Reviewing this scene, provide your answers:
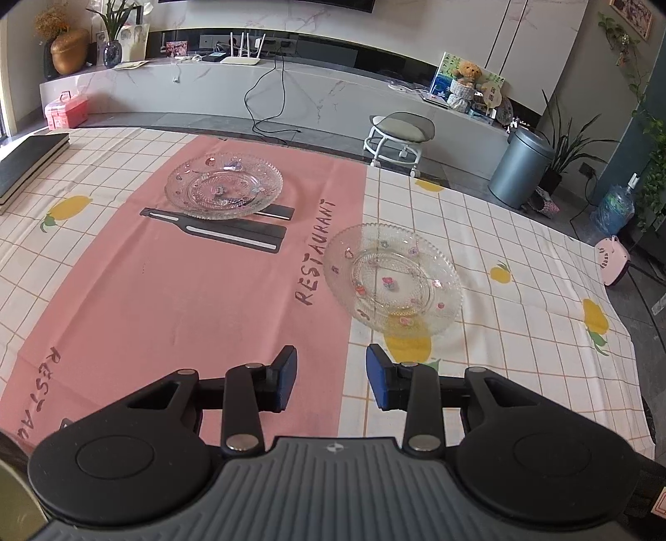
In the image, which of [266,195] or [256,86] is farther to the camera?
[256,86]

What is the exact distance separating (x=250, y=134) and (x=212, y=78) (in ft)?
1.367

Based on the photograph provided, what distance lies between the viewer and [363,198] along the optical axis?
41.1cm

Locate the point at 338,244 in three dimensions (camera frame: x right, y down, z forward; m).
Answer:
(0.005, -0.035, 0.331)

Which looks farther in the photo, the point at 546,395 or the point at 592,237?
the point at 592,237

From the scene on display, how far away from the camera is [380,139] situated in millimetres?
1339

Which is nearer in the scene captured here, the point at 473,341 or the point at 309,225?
the point at 473,341

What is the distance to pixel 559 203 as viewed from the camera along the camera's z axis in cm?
170.4

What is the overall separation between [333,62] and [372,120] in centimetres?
52.8

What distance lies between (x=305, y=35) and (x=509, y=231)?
5.164ft

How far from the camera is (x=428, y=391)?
3.27 inches

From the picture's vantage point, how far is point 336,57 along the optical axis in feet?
4.609

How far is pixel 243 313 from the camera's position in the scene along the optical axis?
0.257 m

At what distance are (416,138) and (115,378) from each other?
1.356 meters

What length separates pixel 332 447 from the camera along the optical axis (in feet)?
0.192

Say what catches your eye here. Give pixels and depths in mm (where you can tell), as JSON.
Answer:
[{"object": "bin", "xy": [520, 171], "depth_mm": 1305}, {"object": "stool", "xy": [400, 133], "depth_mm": 1212}, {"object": "dark book", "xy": [29, 156]}]

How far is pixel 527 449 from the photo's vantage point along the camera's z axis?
0.050 m

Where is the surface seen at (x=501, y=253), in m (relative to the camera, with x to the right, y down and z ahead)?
(0.244, -0.036, 0.405)
